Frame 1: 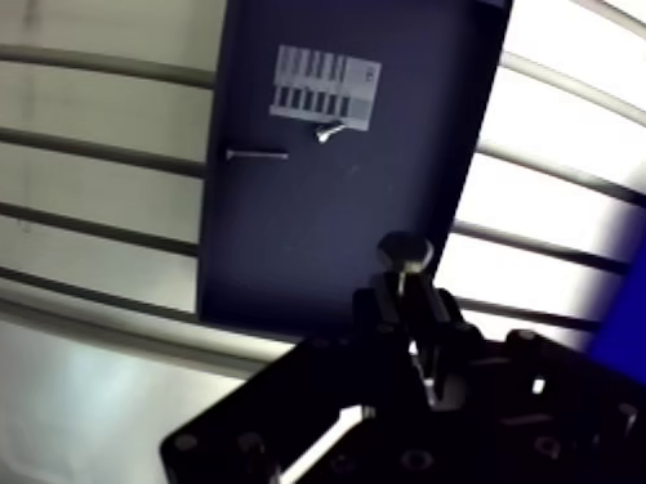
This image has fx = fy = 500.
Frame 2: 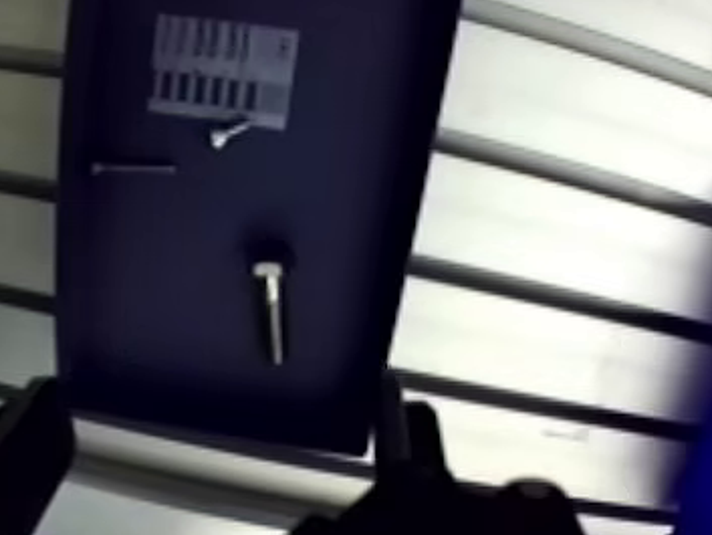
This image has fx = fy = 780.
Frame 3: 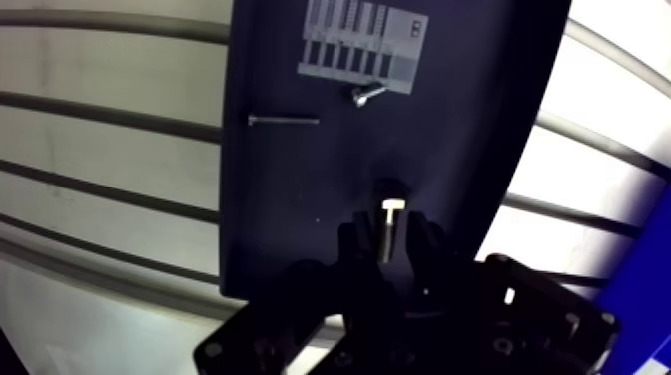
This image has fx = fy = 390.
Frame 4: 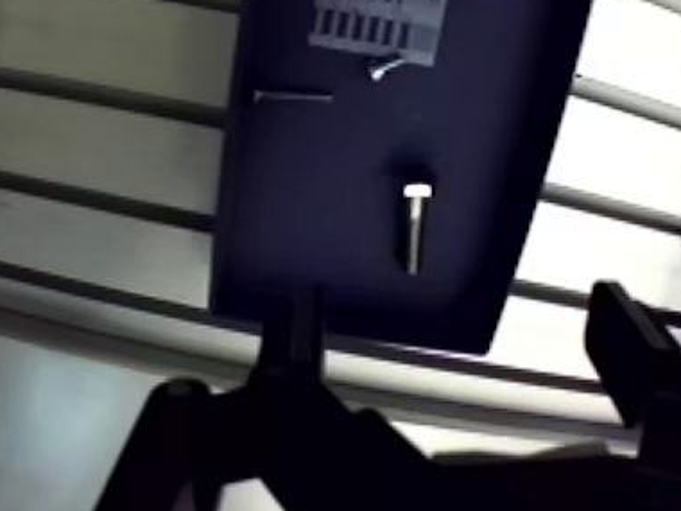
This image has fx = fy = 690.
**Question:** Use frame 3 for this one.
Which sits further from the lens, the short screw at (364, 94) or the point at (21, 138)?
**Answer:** the point at (21, 138)

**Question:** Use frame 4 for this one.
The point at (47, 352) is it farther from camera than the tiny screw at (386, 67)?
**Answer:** yes

